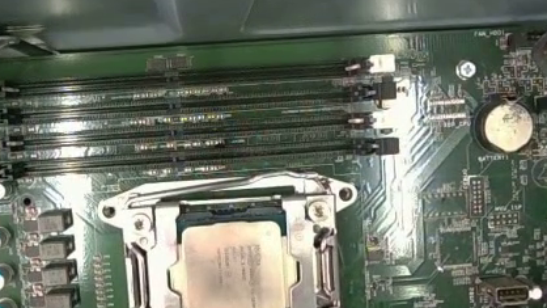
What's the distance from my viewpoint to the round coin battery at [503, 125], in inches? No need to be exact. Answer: It's roughly 8 inches from the lens.
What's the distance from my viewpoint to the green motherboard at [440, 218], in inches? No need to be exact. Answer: It's roughly 8 inches from the lens.
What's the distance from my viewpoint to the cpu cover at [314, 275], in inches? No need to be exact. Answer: It's roughly 8 inches from the lens.
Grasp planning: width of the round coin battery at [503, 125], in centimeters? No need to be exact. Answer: Roughly 2 centimeters.
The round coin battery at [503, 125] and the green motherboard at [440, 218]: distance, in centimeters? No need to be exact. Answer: Approximately 4 centimeters.
